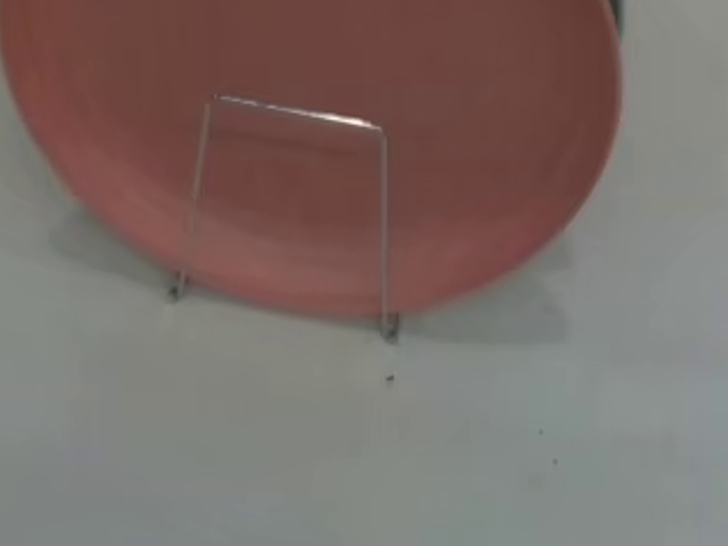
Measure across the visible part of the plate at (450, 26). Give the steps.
Real size ≈ 20.6 cm
Edge pixels: (21, 109), (618, 109)
Apparent size = 618 - 21 = 597 px
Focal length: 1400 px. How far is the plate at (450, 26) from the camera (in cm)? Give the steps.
Depth = focal length × real size / apparent size = 1400 × 20.6 / 597 = 48.3 cm
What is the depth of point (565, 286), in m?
0.53
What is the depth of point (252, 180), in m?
0.52
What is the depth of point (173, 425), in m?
0.50
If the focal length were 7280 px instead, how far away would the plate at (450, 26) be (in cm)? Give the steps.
Depth = focal length × real size / apparent size = 7280 × 20.6 / 597 = 251.2 cm
